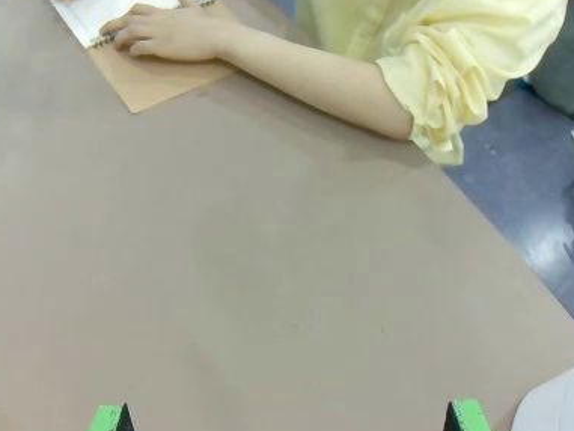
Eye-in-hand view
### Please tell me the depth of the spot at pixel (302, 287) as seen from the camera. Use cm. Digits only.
54.4

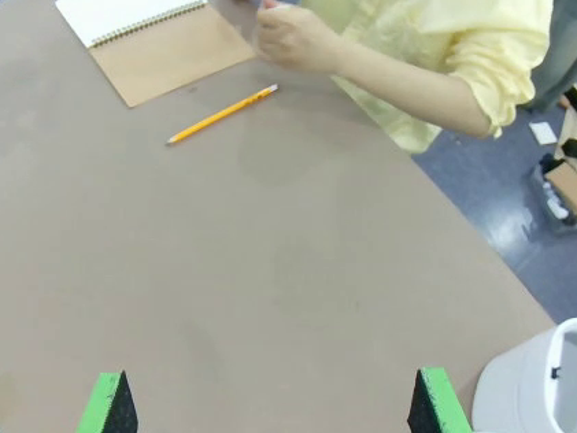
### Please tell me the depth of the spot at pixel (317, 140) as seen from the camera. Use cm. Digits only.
64.3

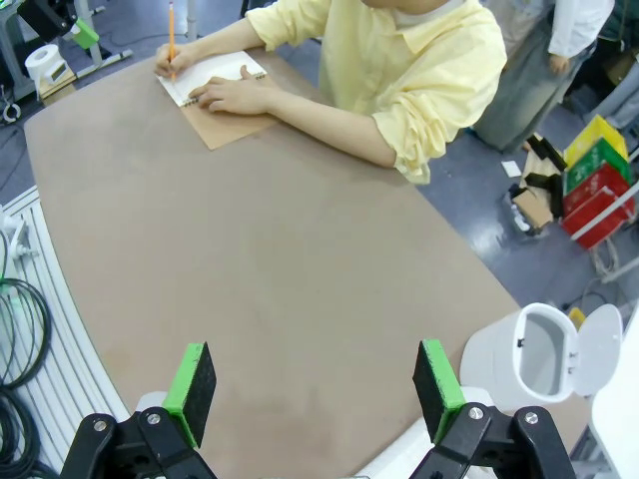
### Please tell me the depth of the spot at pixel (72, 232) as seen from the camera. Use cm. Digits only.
49.4

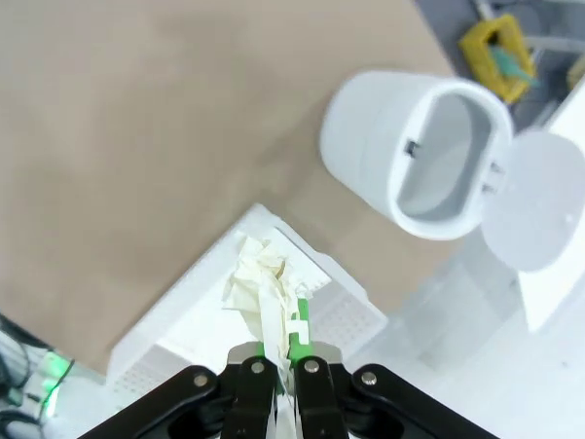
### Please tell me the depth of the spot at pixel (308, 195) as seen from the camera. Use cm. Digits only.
38.4

